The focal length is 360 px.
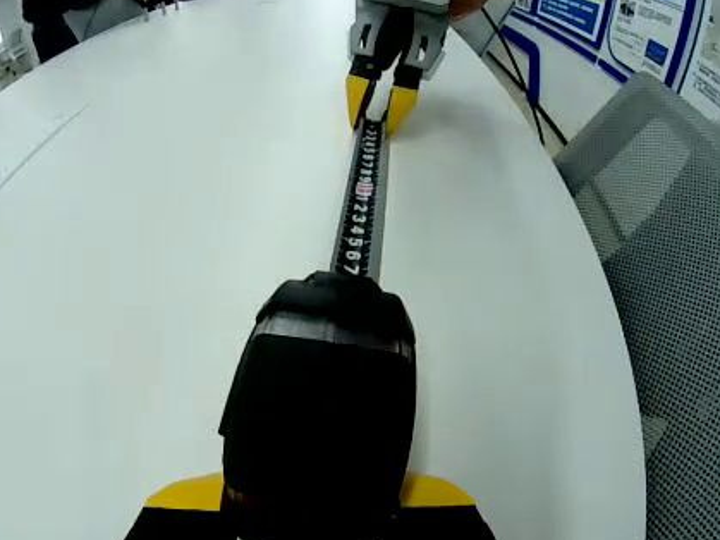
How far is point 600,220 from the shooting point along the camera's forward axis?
293 millimetres

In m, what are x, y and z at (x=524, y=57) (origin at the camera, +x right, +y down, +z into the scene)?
(1.501, -1.905, 2.595)

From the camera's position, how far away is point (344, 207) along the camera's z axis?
235 mm

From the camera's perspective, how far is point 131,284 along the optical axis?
18.1 centimetres

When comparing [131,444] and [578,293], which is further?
[578,293]

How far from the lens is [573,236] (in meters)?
0.258

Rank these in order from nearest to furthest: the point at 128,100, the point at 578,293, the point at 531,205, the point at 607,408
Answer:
the point at 607,408, the point at 578,293, the point at 531,205, the point at 128,100

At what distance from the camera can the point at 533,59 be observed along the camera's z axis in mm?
2457

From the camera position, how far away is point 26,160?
0.272 m

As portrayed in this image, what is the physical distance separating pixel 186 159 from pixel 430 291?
22.0 cm

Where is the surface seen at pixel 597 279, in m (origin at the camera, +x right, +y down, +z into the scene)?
(0.179, 0.002, 0.231)

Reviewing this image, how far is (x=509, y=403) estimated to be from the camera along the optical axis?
0.162 meters

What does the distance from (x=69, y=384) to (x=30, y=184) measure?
0.835ft

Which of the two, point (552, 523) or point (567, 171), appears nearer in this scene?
point (552, 523)

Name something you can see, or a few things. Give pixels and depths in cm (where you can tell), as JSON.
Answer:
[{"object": "grey mesh chair", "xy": [691, 356]}, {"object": "case", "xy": [317, 411], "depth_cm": 6.7}]

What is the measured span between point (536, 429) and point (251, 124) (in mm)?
326

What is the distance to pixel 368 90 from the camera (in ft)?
0.963

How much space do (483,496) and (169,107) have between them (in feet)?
1.444
